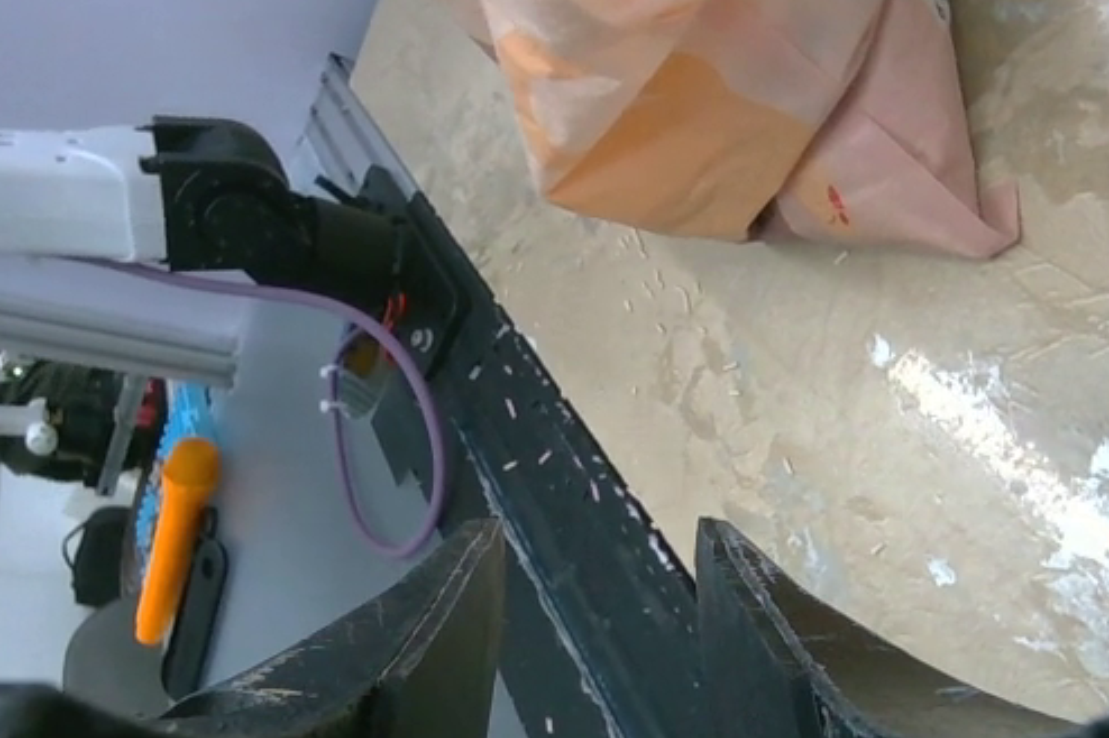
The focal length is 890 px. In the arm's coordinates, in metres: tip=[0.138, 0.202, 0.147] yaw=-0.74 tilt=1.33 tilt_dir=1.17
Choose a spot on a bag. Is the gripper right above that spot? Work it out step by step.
Bag: at (717, 45)
Going straight down, the gripper lands at: (1015, 586)
Error right in the image ≈ -0.006 m
Error up in the image ≈ 0.124 m
Image right, in the arm's axes = (cos(yaw), sin(yaw)) = (cos(-0.74), sin(-0.74)) = (0.738, -0.674)
Image up, in the arm's axes = (-sin(yaw), cos(yaw)) = (0.674, 0.738)
Move = error right × image right + error up × image up = -0.006 × (0.738, -0.674) + 0.124 × (0.674, 0.738) = (0.079, 0.096) m
Target = tip + move = (0.138, 0.202) + (0.079, 0.096) = (0.217, 0.298) m
Length of the move = √(0.079² + 0.096²) = 0.124 m
Lined up (within 0.02 m)? 0.124 ≥ 0.02, so no
